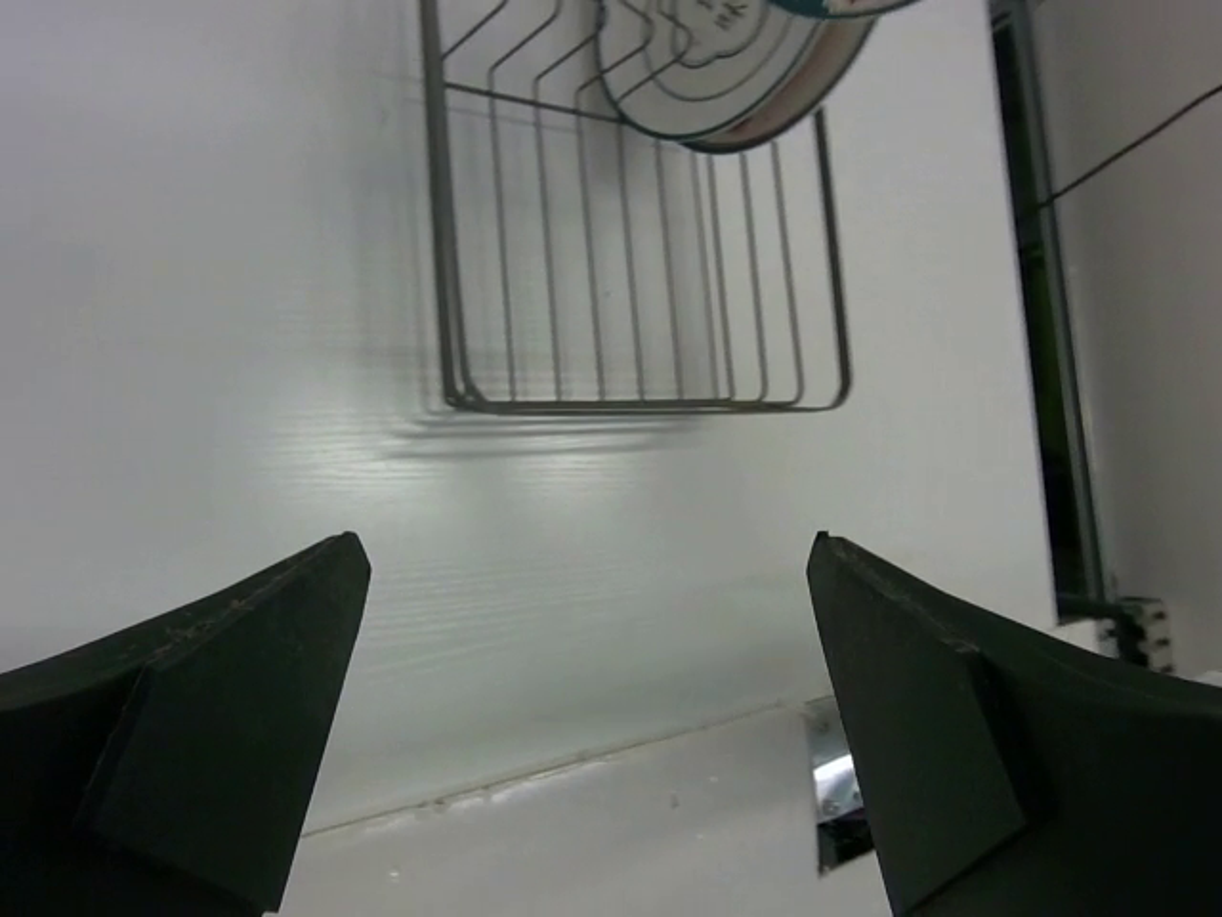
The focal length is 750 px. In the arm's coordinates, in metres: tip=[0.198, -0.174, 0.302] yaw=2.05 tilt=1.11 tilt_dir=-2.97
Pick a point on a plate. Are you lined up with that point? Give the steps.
Plate: pixel (690, 67)
Spot straight below the gripper: (311, 568)
Error right in the picture: about 0.190 m
Error up in the picture: about 0.311 m
Picture right, in the arm's axes = (cos(yaw), sin(yaw)) = (cos(2.05), sin(2.05)) = (-0.461, 0.887)
Picture up, in the arm's axes = (-sin(yaw), cos(yaw)) = (-0.887, -0.461)
Move = error right * picture right + error up * picture up = 0.190 * (-0.461, 0.887) + 0.311 * (-0.887, -0.461) = (-0.363, 0.025) m
New position = tip + move = (0.198, -0.174) + (-0.363, 0.025) = (-0.165, -0.149) m
Length of the move = sqrt((-0.363)^2 + 0.025^2) = 0.364 m
Lined up (within 0.02 m)? 0.364 >= 0.02, so no
